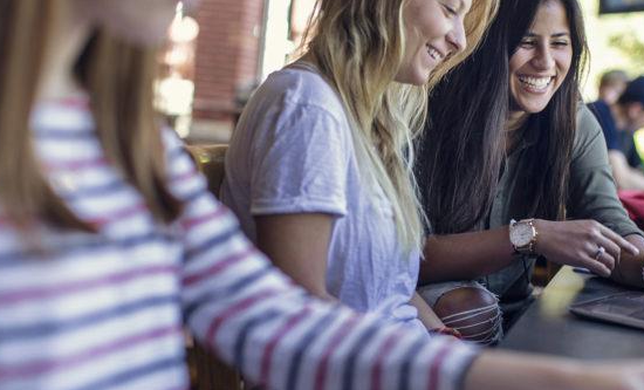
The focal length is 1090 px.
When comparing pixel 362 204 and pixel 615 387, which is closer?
pixel 615 387

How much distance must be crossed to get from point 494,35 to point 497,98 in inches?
7.5

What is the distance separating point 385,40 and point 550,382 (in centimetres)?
106

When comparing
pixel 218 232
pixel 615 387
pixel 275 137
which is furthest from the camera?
pixel 275 137

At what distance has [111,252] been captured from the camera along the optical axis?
1.01m

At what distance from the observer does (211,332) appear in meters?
1.15

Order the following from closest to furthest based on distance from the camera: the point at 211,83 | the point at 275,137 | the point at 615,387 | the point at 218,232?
the point at 615,387 → the point at 218,232 → the point at 275,137 → the point at 211,83

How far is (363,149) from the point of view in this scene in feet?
6.02

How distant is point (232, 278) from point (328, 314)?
4.3 inches

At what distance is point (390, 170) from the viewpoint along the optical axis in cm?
197

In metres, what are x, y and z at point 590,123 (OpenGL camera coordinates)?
(0.73, 0.19, -2.93)

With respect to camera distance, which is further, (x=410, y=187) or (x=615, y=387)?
(x=410, y=187)

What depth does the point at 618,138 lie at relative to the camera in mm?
6576

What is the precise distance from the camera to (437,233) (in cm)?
254

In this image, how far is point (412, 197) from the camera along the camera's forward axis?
2.01m

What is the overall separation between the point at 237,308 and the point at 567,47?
192 centimetres

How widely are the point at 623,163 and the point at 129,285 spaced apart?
556 centimetres

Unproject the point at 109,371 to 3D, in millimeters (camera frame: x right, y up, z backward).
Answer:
(-193, -161, -993)

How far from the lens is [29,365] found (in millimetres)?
928

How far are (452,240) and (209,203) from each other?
1.29m

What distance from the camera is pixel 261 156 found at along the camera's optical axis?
175cm

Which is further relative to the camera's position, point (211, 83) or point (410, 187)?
point (211, 83)

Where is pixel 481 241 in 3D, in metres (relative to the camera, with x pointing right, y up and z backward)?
(0.35, -0.10, -2.37)
